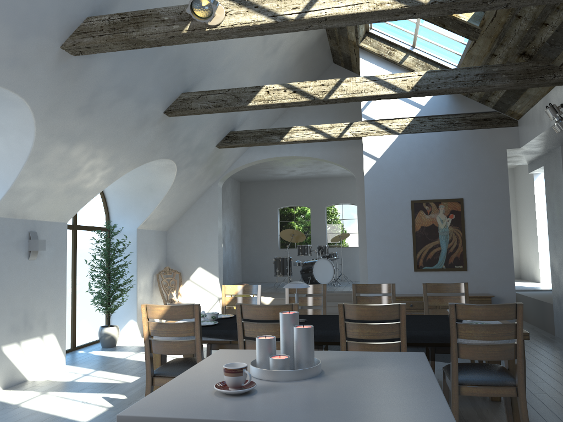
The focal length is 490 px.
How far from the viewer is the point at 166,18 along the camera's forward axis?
3.85m

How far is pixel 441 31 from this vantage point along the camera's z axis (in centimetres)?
636

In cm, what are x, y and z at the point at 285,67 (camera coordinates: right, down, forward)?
(6, -222, 755)

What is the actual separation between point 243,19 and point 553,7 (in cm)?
275

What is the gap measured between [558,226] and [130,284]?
21.9 feet

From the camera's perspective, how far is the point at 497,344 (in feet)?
10.6

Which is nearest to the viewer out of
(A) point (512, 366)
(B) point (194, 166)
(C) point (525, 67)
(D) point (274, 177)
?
(A) point (512, 366)

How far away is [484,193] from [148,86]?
4.82 metres

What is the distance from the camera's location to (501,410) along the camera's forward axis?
4.11m

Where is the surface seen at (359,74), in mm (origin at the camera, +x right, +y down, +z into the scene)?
(1398, -2454, 8759)

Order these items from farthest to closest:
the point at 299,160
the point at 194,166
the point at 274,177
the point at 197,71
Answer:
the point at 274,177
the point at 299,160
the point at 194,166
the point at 197,71

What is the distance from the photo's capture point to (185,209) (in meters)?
9.07

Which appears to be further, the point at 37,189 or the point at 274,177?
the point at 274,177

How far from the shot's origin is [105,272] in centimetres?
739

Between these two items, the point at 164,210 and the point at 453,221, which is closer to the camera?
the point at 453,221

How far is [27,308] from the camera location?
5517 millimetres

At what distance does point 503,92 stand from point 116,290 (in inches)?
244

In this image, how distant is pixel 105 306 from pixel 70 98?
3748mm

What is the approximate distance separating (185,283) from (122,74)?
5071 mm

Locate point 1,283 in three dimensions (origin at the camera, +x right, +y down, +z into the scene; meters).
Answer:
(-2.96, 0.76, 5.15)

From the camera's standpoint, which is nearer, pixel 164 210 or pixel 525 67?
pixel 525 67

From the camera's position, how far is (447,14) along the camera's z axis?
360cm

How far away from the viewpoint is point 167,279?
30.2 ft
